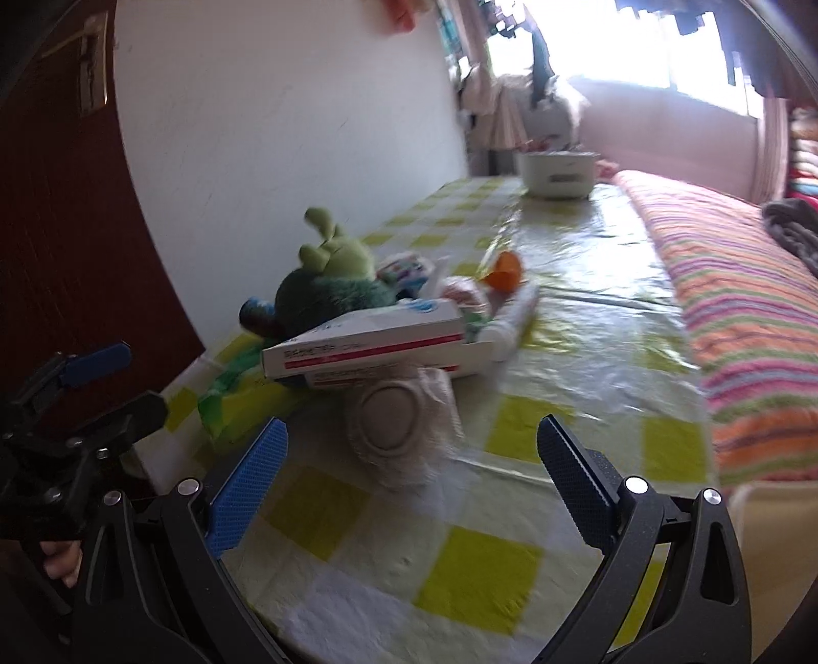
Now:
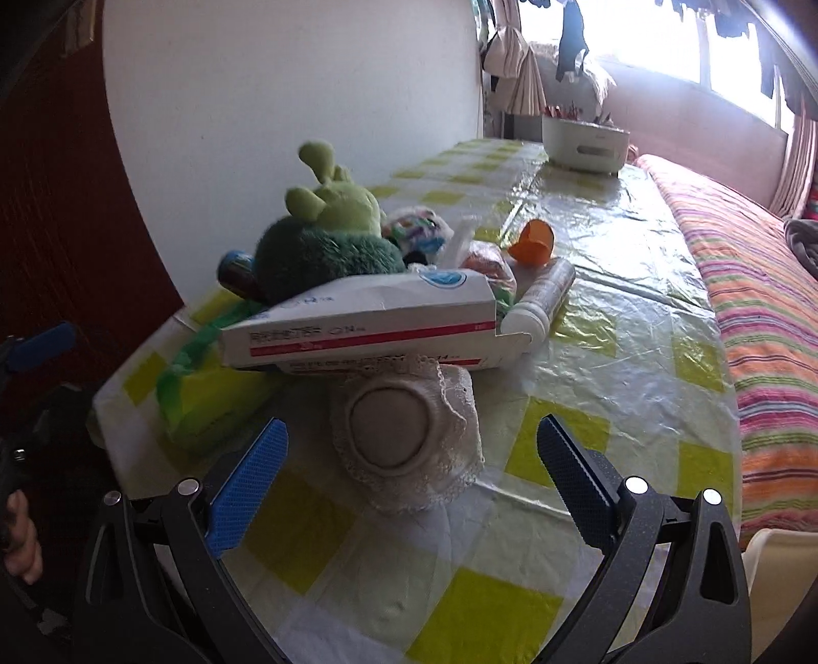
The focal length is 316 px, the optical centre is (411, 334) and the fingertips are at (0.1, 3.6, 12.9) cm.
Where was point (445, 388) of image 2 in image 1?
[427, 382]
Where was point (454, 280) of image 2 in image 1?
[430, 306]
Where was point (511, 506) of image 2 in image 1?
[492, 476]
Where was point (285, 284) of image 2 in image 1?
[302, 321]
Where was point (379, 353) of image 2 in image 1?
[378, 363]
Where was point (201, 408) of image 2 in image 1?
[239, 420]
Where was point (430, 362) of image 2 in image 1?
[416, 366]
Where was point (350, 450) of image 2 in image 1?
[361, 441]
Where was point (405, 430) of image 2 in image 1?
[400, 417]
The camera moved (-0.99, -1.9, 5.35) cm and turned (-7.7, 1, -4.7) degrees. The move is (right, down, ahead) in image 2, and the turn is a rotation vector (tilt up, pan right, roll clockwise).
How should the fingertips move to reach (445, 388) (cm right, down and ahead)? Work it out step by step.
Same point in image 1: (427, 382)
Lens distortion: small
With the camera's turn undone = (427, 382) rotated by (7.7, -1, 4.7) degrees = (419, 340)
Shift in y = 340 − 388 = -48 px
Pixels from centre = 340 − 334 = 6 px
Depth = (focal length × move down − pixels from centre × move ahead) / shift = (316 × (-1.9) − 6 × 5.35) / (-48) = (-600.4 − 32.1) / (-48) = -632.5 / (-48) = 13.2 cm
Right of the camera = (x − centre x) × depth / focal length = (445 − 411) × 13.2 / 316 = 1.4 cm
Down from the camera = (y − centre y) × depth / focal length = (388 − 334) × 13.2 / 316 = 2.3 cm
From the fingertips = (right, down, depth) − fingertips = (1.4, 2.3, 13.2) − (0.1, 3.6, 12.9) = (1.3, -1.3, 0.3) cm
Between the fingers? maybe
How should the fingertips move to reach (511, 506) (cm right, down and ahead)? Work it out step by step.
Same point in image 1: (492, 476)
Lens distortion: too large to triangulate
Estimated depth ≈ 13.8 cm
Right of the camera ≈ 5.1 cm
Down from the camera ≈ 8.8 cm
From the fingertips = (right, down, depth) − fingertips = (5.1, 8.8, 13.8) − (0.1, 3.6, 12.9) = (5.0, 5.2, 0.9) cm
Between the fingers? no
